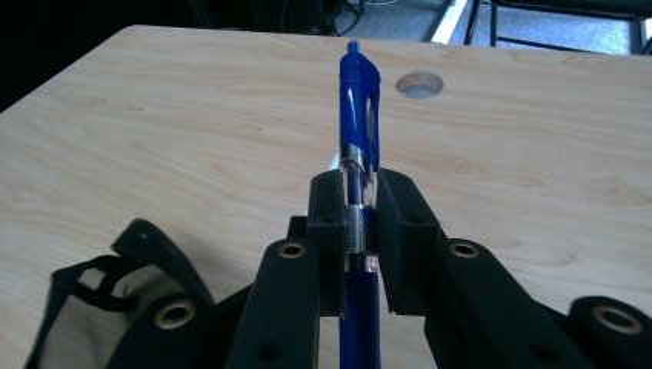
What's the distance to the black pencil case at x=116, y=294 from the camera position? about 24.4 cm
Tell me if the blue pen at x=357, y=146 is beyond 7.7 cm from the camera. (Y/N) Y
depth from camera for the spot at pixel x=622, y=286 about 20.2 cm
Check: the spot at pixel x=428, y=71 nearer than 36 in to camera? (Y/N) Y
